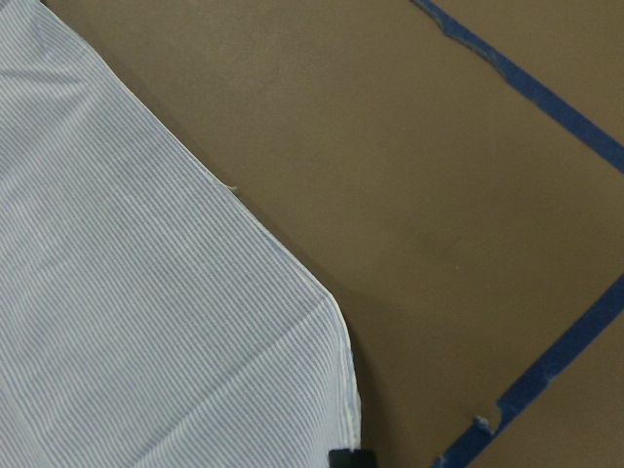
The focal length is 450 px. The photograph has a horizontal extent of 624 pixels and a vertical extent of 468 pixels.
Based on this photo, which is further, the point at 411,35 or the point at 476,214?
the point at 411,35

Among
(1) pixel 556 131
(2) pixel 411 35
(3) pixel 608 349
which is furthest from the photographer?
(2) pixel 411 35

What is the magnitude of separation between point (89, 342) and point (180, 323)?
0.169 feet

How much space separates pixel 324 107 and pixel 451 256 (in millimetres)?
100

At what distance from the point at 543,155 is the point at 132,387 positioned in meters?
0.228

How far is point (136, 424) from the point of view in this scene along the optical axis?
8.68 inches

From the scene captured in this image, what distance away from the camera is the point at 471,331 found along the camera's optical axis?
0.203 metres

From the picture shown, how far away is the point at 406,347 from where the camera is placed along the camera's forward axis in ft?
0.678

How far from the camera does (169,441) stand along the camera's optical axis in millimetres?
213

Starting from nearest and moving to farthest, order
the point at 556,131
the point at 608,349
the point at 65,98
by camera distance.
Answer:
1. the point at 608,349
2. the point at 556,131
3. the point at 65,98

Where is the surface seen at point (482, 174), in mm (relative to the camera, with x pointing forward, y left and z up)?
(215, -80, 28)

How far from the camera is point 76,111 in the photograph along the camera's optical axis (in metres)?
0.261

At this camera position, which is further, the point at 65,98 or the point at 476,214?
the point at 65,98

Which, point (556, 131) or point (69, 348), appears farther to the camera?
point (69, 348)

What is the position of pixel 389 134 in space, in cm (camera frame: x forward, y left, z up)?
(22.7, -3.8, 5.0)

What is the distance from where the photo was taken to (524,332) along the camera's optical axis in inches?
7.83

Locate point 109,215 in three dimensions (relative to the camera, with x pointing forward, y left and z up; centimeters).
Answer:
(24.6, 11.1, 0.9)

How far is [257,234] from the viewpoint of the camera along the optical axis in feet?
0.747

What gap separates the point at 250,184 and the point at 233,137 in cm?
2.9

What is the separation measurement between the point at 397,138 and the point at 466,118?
0.035 m

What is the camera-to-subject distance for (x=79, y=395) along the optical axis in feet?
0.749

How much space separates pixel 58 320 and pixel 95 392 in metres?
0.044

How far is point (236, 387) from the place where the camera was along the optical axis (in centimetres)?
21.5
